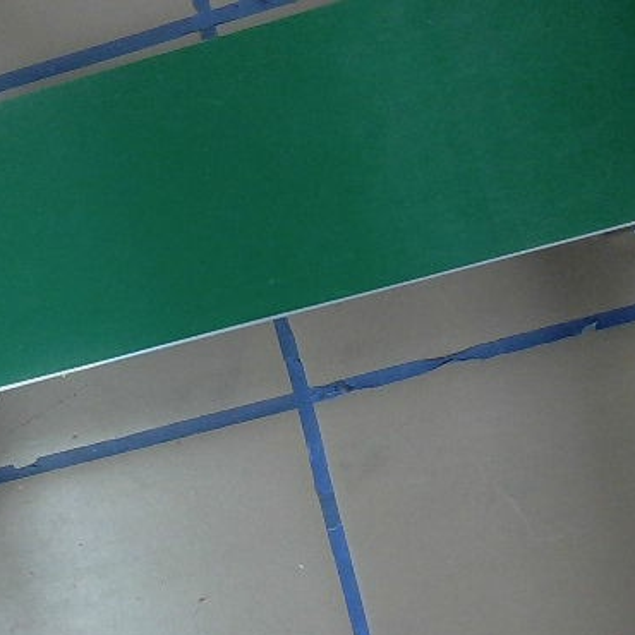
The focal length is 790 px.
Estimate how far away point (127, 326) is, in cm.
42.9
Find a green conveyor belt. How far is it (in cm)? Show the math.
Position in the image: (350, 146)
Opposite edges: (162, 58), (233, 323)
Size in the image = sqrt((233 - 162)**2 + (323 - 58)**2) = 274 px
Actual size ~ 14.5 cm
Depth = focal length * actual size / size in the image = 790 * 14.5 / 274 = 41.8 cm
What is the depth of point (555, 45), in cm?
40.8
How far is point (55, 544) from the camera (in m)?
0.519
